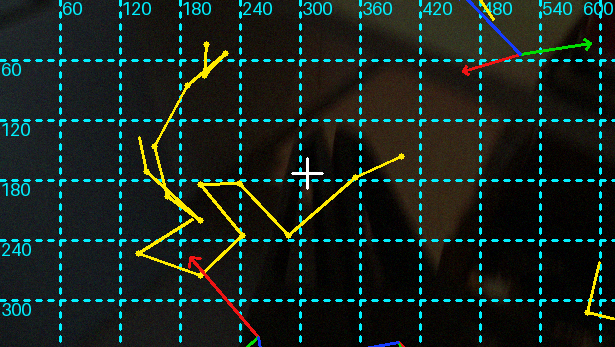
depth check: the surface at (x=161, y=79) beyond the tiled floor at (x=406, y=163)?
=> Nope.
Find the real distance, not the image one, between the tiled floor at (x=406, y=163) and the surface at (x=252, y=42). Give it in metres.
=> 0.66 meters.
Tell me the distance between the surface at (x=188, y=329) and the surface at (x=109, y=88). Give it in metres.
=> 0.63 meters.
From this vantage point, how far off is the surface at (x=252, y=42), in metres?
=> 1.20 meters.
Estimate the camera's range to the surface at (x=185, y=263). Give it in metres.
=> 1.29 meters.
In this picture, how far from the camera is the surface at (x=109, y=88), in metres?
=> 0.85 meters.
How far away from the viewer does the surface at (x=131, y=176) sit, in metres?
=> 1.00 meters.
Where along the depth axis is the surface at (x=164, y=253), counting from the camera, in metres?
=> 1.21 meters.
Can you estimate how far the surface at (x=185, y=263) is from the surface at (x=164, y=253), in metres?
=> 0.09 meters.
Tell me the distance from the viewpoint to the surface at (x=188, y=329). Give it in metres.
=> 1.17 meters.
